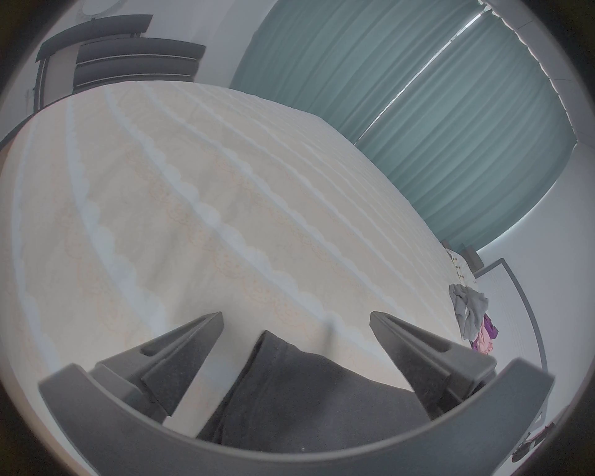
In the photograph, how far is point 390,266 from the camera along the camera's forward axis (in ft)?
0.826

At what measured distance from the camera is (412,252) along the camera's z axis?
14.75 inches

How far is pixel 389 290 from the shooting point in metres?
0.210

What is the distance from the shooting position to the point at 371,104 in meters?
1.067

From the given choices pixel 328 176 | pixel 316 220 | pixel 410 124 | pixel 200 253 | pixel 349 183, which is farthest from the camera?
pixel 410 124

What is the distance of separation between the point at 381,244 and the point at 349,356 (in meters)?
0.217

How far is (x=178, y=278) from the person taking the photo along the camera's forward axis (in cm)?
8.7

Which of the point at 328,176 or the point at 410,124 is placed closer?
the point at 328,176

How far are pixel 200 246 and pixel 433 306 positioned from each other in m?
0.447

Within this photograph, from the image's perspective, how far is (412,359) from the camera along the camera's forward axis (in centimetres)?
5.0

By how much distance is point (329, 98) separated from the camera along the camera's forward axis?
118.8 cm

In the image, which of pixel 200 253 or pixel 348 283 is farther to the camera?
pixel 348 283

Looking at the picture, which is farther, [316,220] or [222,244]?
[316,220]

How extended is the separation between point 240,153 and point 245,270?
0.164 m

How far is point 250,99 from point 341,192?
1.461 ft

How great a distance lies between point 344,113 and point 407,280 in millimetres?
1555

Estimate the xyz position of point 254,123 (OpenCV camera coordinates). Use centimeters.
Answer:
(-8.8, -24.2, 28.9)

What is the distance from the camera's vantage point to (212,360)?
0.072 meters

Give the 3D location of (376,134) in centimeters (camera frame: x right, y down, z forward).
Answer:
(70.3, -92.1, 118.0)

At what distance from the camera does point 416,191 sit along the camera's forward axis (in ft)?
4.142

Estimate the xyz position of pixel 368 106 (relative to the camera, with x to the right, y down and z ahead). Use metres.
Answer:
(0.629, -1.149, 1.086)

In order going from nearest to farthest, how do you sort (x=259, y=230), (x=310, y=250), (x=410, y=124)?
(x=259, y=230), (x=310, y=250), (x=410, y=124)

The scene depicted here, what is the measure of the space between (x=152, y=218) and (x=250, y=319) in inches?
4.07
